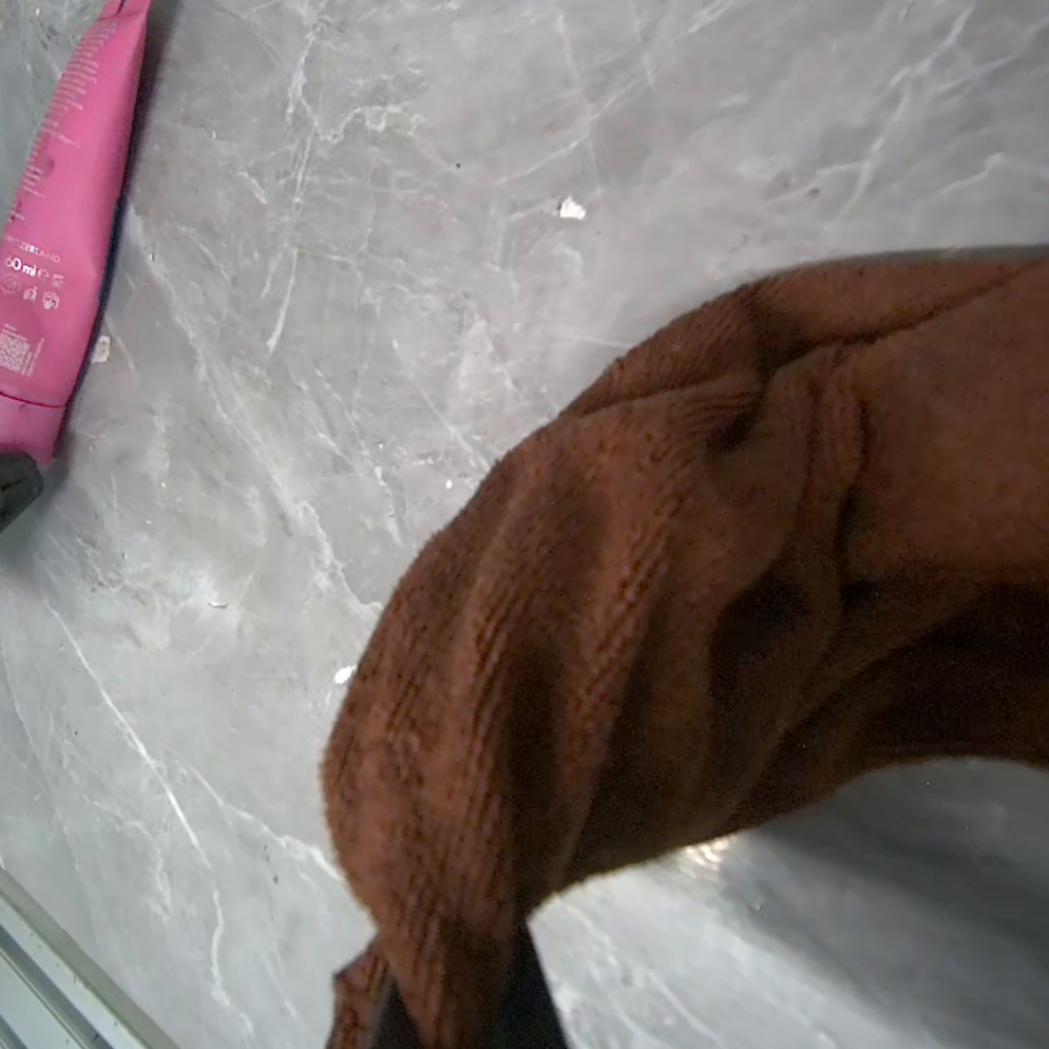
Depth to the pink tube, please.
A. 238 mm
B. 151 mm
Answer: A
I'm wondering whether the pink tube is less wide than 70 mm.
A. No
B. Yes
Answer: B
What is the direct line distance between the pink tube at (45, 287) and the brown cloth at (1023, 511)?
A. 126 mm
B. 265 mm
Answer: B
